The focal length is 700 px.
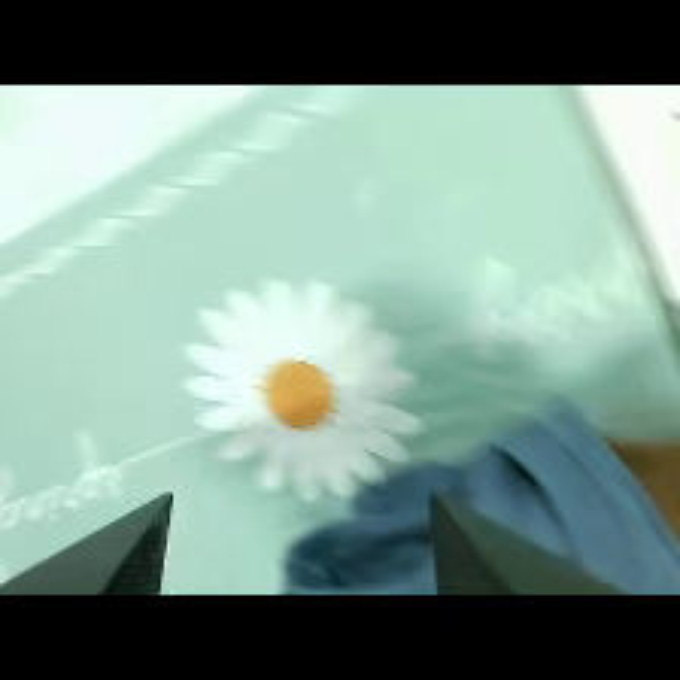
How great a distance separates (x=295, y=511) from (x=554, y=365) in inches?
6.61

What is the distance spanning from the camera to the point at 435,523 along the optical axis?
189mm

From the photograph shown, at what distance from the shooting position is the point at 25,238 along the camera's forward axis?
375 millimetres

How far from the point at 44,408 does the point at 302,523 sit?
0.552 ft

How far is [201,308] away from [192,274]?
1.9cm

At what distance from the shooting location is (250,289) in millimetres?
369

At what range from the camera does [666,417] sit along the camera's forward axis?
0.364m

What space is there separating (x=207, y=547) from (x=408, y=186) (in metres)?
0.246

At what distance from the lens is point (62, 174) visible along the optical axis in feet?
1.177

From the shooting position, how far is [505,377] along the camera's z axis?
36.9 centimetres

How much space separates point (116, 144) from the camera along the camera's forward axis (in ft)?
1.146

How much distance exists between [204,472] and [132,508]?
0.184 ft

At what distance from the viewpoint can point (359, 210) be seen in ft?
1.138

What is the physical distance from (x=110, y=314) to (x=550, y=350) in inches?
9.32

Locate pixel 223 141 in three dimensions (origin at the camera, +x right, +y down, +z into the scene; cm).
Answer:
(-3.5, -11.6, 34.2)

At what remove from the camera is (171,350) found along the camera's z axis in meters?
0.389

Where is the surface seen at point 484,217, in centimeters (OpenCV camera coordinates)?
(9.2, -7.9, 34.0)

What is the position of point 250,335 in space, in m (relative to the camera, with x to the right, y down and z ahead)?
(-0.024, -0.023, 0.379)
